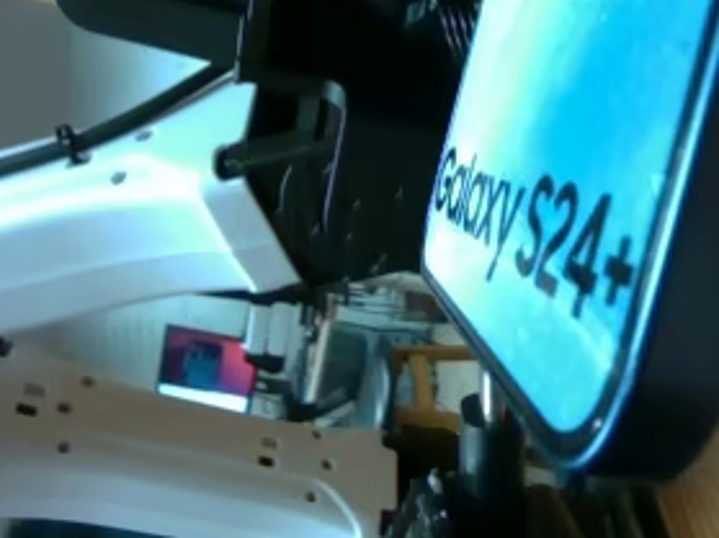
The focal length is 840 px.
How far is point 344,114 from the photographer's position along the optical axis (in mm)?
236

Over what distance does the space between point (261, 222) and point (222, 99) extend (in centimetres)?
4.9

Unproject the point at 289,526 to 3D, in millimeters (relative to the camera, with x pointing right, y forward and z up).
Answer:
(-30, 415, -121)

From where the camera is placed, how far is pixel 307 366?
259.5 centimetres

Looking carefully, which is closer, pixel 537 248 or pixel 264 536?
pixel 537 248

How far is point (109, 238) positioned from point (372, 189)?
9.2 cm

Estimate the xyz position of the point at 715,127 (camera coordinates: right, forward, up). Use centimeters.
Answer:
(2.1, 4.5, 0.8)

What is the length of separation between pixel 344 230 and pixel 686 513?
0.288 meters

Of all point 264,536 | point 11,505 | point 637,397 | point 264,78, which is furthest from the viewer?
point 264,536

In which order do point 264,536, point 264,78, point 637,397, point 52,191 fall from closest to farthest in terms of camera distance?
point 637,397, point 264,78, point 52,191, point 264,536

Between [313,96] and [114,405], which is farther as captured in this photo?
[114,405]

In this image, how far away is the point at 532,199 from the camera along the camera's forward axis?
0.073 meters

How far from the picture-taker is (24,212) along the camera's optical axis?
287mm

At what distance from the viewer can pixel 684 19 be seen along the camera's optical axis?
0.048 meters

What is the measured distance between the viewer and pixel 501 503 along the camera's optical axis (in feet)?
0.277

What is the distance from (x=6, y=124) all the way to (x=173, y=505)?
3549mm

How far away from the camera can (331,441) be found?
1.426ft

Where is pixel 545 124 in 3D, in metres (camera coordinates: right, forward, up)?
(0.017, 0.074, 0.013)

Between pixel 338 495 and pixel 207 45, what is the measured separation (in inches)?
9.65

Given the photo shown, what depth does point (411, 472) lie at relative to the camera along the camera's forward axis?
1.435 feet

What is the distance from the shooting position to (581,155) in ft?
0.206

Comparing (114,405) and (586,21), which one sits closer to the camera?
(586,21)

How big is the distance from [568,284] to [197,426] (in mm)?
373
